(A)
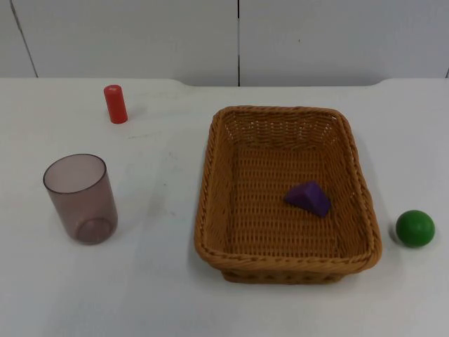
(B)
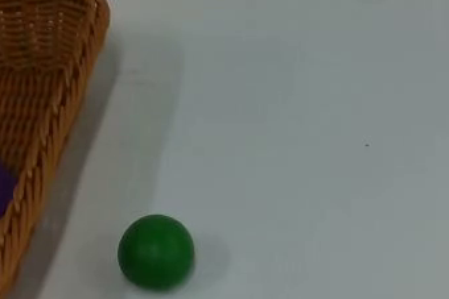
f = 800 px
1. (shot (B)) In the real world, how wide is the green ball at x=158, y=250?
0.043 meters.
